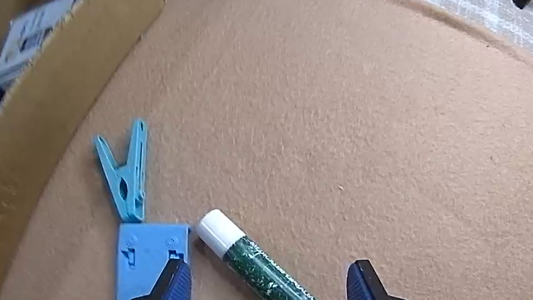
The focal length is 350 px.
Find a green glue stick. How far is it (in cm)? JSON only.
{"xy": [265, 273], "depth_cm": 14.1}
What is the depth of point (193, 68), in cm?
19.7
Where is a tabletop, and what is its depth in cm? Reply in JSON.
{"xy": [434, 124], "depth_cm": 17.2}
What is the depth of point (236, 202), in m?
0.17
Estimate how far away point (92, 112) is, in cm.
19.4
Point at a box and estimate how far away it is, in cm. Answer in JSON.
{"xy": [41, 130], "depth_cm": 15.5}
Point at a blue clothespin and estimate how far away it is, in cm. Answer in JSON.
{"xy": [123, 174], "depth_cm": 16.5}
